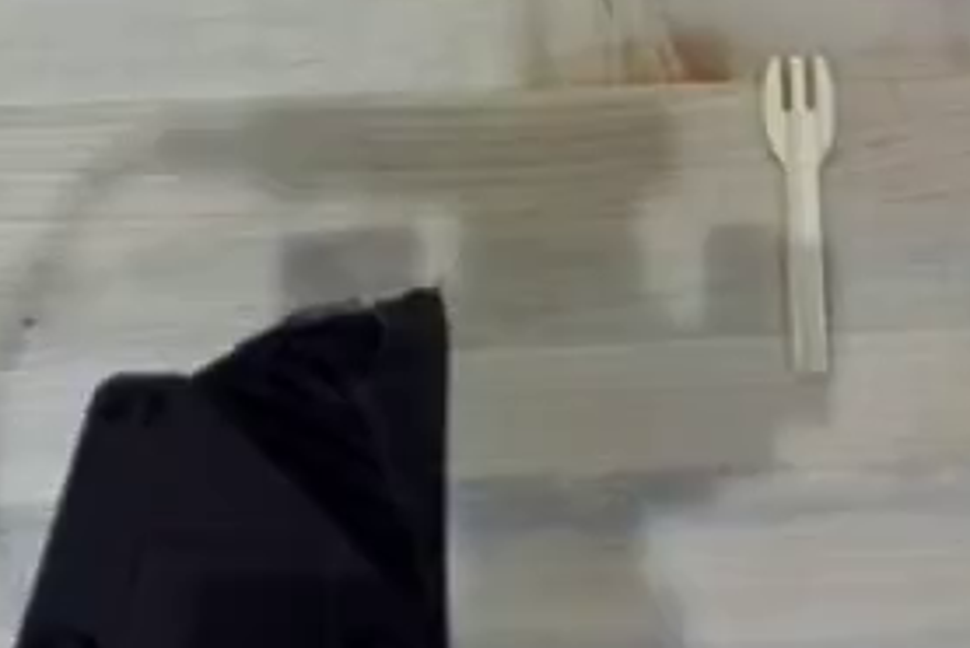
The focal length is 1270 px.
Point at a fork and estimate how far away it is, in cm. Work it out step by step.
Location: (803, 197)
Endpoints: (796, 57), (796, 373)
Span in pixels = 373 - 57 = 316 px
Physical span: about 11.2 cm
Depth = focal length * physical span / span in pixels = 1270 * 11.2 / 316 = 45.0 cm
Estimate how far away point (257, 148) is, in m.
0.445
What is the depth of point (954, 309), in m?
0.458
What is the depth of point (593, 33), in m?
0.451
